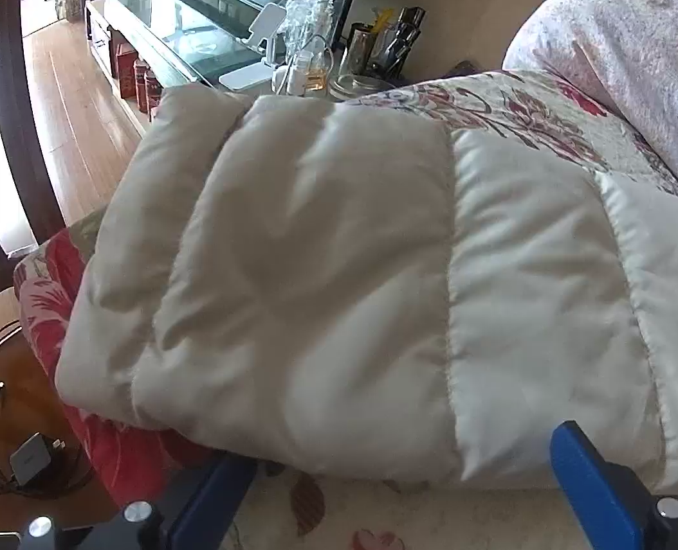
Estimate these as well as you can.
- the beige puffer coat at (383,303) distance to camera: 12.7 centimetres
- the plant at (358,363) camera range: not in this picture
